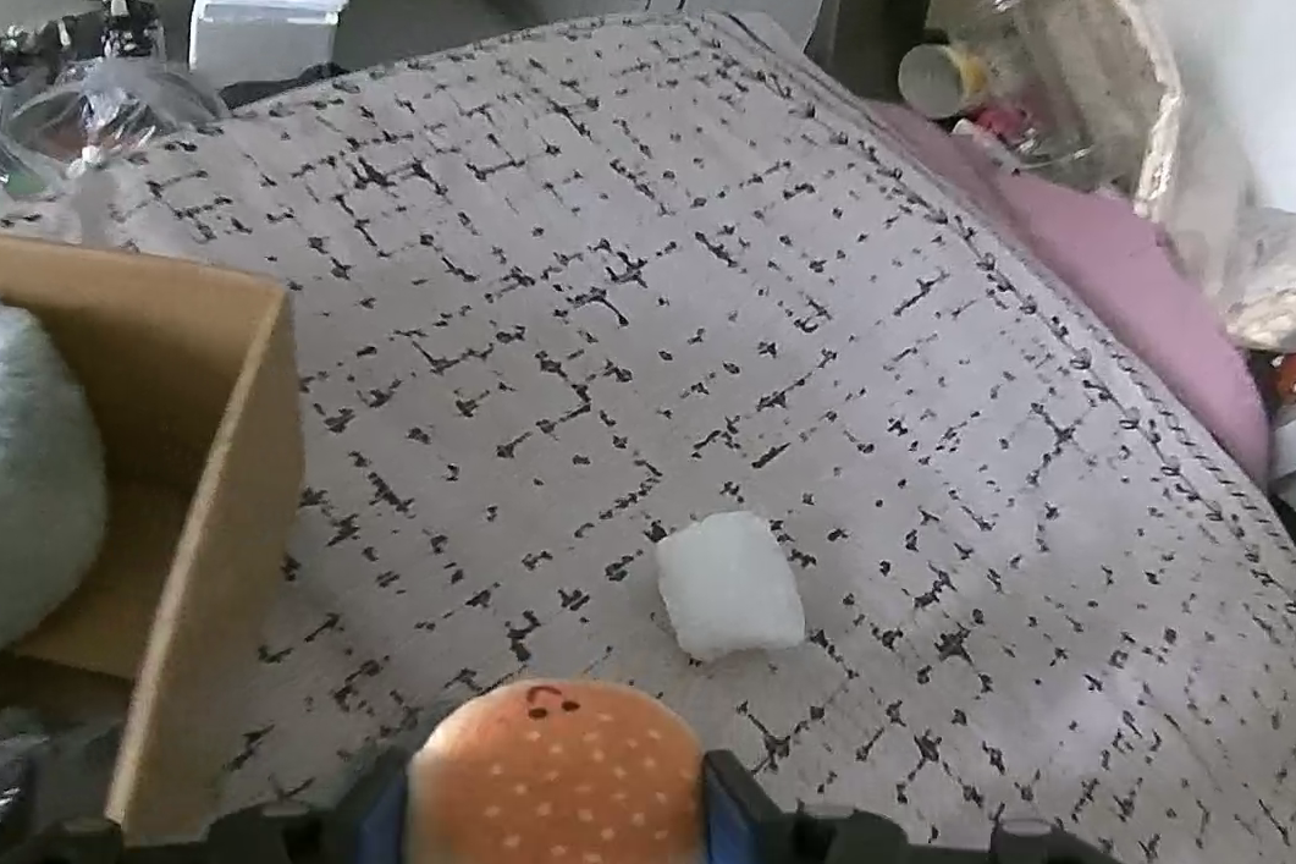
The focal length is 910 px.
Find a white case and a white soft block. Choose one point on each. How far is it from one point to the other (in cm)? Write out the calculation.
White case: pixel (273, 3), depth ≈ 98.7 cm
White soft block: pixel (731, 583), depth ≈ 28.2 cm
Gap in the image plane ≈ 84.1 cm
Depth gap = 98.7 - 28.2 = 70.5 cm
Distance = √(gap in the image plane² + depth gap²) = √(84.1² + 70.5²) = 109.7 cm
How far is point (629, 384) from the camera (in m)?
0.35
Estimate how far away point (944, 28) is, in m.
0.58
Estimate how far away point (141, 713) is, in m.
0.15
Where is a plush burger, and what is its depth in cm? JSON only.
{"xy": [553, 827], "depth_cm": 12.2}
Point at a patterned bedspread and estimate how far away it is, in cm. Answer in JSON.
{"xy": [694, 290], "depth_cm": 37.8}
